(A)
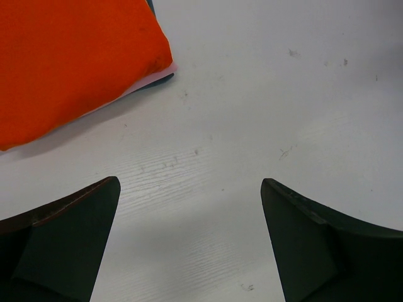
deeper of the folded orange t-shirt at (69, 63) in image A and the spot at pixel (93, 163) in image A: the spot at pixel (93, 163) in image A
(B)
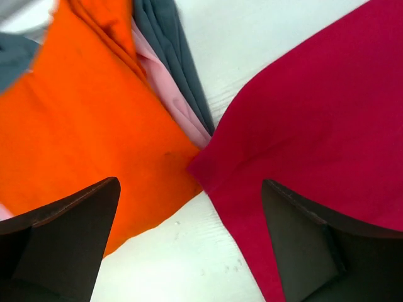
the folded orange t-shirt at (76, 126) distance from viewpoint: 8.5 inches
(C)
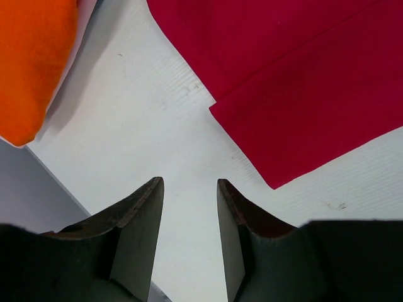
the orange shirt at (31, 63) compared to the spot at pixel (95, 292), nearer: the spot at pixel (95, 292)
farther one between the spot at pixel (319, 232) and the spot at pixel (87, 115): the spot at pixel (87, 115)
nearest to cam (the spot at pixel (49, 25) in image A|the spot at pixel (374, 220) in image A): the spot at pixel (49, 25) in image A
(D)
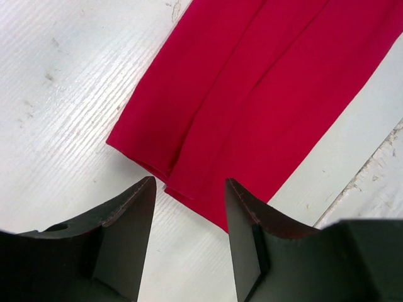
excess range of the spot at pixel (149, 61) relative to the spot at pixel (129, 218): 5.2 inches
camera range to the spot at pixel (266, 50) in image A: 15.3 inches
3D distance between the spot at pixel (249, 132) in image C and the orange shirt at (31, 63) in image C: 7.6 inches
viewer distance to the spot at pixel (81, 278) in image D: 2.4 inches
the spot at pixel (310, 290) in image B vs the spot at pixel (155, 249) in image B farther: the spot at pixel (155, 249) in image B
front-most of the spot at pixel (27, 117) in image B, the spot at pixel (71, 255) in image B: the spot at pixel (71, 255) in image B
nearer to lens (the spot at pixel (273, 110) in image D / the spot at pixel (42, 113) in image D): the spot at pixel (42, 113) in image D
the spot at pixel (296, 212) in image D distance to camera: 11.8 inches
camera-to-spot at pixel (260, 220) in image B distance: 10.4 inches
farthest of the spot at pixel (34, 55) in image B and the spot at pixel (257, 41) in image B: the spot at pixel (34, 55) in image B
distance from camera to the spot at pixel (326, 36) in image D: 10.3 inches
